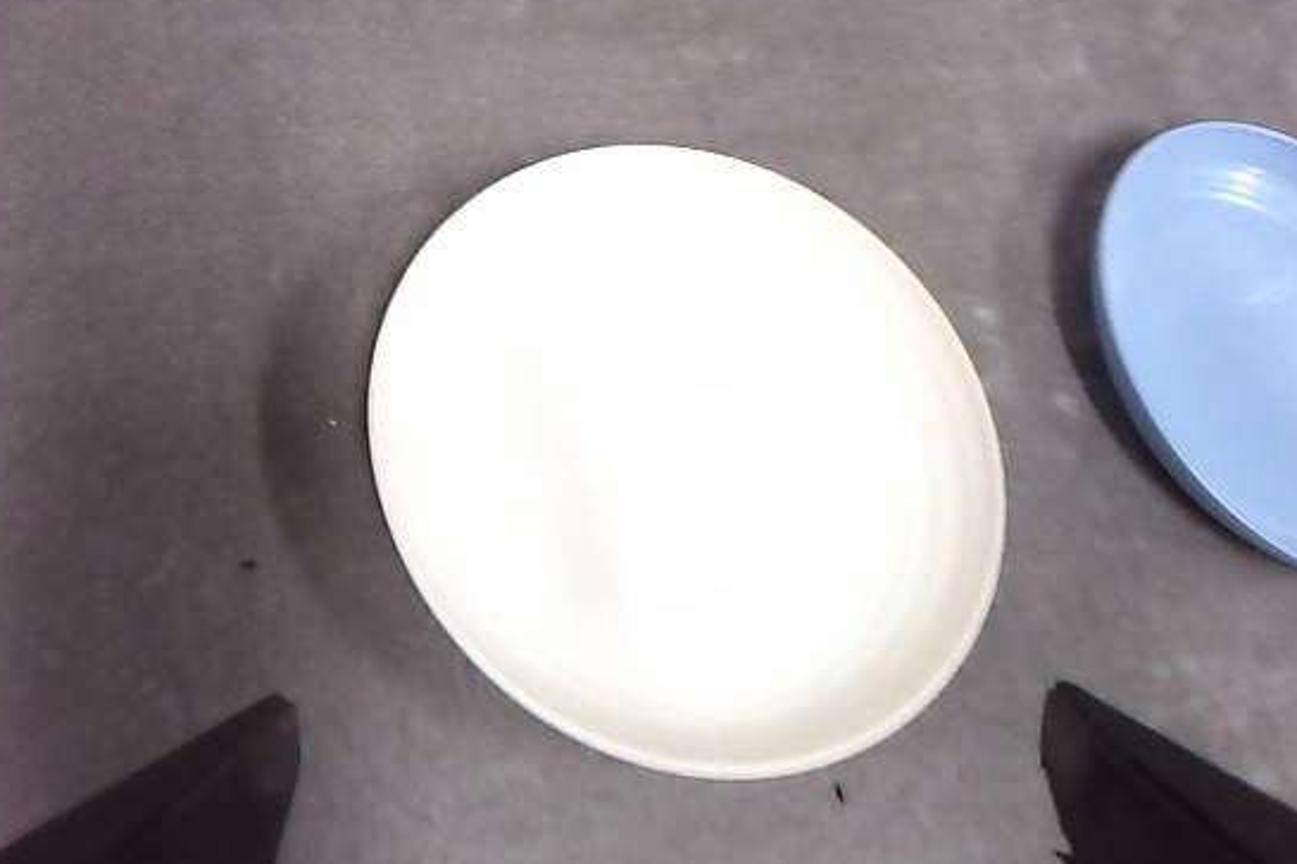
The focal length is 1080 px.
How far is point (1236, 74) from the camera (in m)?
0.52
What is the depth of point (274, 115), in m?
0.34
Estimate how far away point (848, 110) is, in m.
0.43
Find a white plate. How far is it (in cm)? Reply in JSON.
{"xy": [686, 460], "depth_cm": 34.3}
